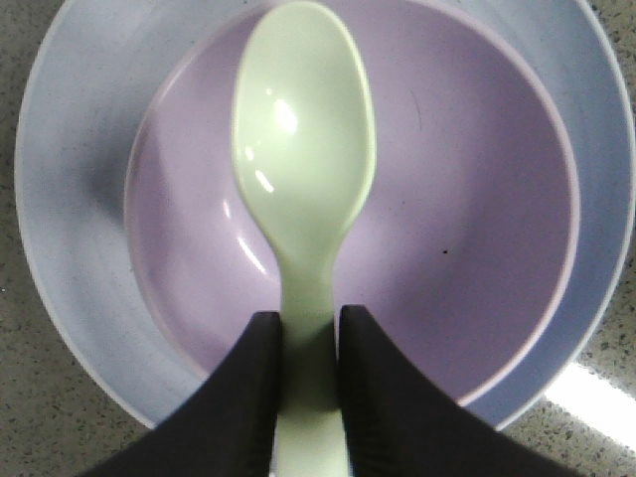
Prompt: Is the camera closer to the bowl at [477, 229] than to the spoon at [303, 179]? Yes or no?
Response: no

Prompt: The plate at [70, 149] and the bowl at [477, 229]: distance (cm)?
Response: Around 15.4 cm.

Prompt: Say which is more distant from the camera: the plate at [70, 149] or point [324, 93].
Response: The plate at [70, 149] is more distant.

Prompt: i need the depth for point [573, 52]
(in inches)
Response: Roughly 6.7 in.

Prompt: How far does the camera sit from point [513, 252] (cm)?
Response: It's about 15.5 cm away.

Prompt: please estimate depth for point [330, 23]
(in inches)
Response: 5.0 in or so.

